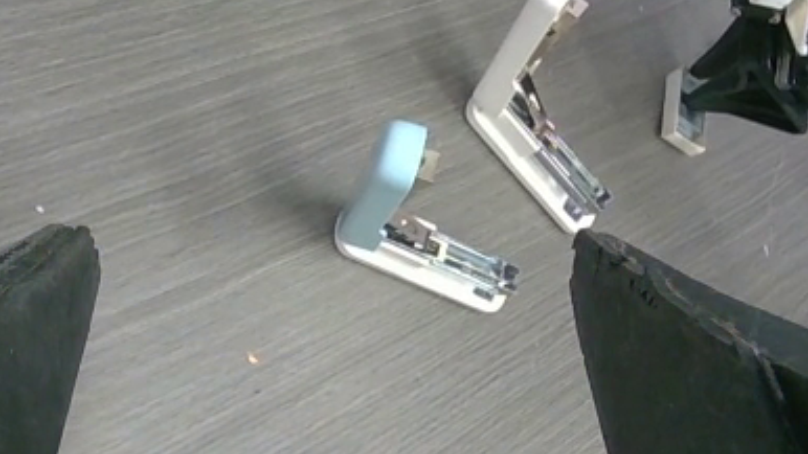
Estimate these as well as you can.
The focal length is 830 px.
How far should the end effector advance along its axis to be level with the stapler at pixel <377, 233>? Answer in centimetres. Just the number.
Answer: 12.9
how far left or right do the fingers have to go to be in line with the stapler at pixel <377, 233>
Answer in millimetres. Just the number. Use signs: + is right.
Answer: 17
